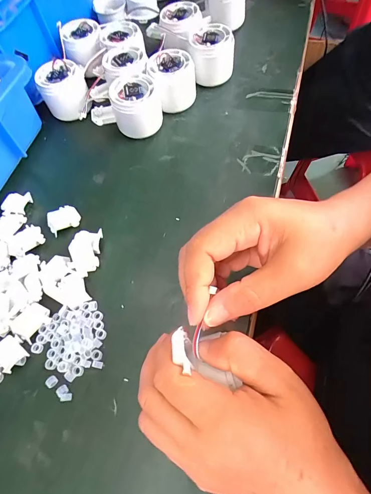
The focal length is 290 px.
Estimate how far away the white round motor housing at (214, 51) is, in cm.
38.3
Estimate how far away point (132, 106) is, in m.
0.33
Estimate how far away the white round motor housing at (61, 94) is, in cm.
37.5
